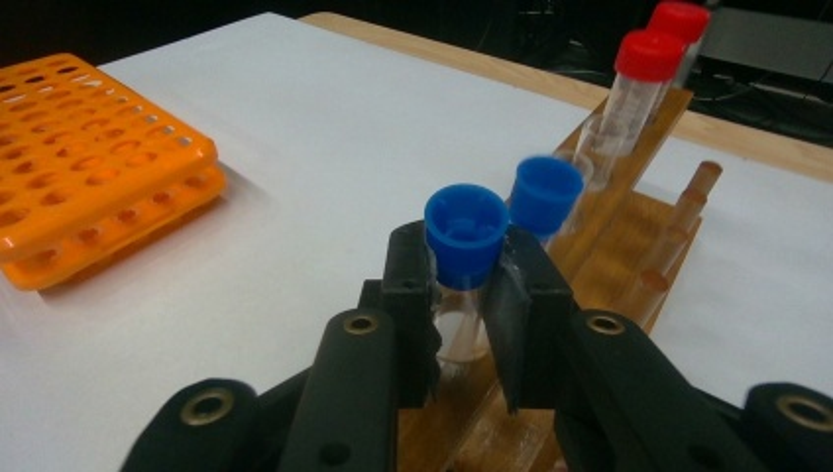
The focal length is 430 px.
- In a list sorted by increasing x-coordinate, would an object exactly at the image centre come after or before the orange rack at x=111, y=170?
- After
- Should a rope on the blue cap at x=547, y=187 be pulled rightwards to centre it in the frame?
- No
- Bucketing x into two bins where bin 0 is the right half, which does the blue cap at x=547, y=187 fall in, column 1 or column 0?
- Column 0
